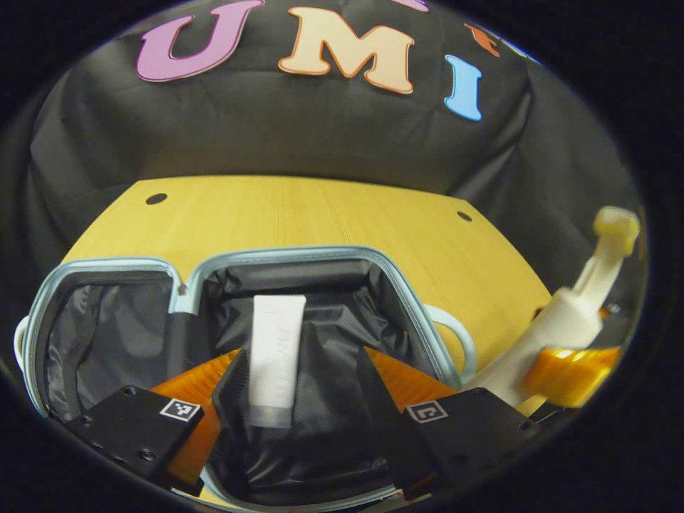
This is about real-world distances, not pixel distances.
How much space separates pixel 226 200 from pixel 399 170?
49.5 centimetres

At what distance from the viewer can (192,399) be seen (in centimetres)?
6.2

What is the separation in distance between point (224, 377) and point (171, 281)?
165 millimetres

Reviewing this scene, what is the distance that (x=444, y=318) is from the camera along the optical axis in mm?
271

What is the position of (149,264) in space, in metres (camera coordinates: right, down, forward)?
(-0.206, 0.009, 0.183)

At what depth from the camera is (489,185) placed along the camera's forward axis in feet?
2.556

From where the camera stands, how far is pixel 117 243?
261mm

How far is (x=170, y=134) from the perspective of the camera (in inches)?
13.86

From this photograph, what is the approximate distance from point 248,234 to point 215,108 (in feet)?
1.179

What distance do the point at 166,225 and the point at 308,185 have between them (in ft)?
1.182

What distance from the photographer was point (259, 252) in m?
0.229

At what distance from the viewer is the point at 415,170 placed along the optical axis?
648 millimetres

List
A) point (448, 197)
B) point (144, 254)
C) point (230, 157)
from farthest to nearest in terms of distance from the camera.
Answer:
point (448, 197), point (230, 157), point (144, 254)

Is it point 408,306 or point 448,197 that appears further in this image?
point 448,197

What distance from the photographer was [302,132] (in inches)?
18.64

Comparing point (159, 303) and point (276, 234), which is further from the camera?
point (276, 234)

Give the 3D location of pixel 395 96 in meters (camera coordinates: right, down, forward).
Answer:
(0.163, -0.466, 0.442)

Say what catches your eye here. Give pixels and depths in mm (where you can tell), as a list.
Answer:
- suitcase (307, 254): 247 mm
- wooden table (314, 214): 460 mm
- bottle (552, 334)
- white tube (276, 356)
- light-blue carry handle (462, 341)
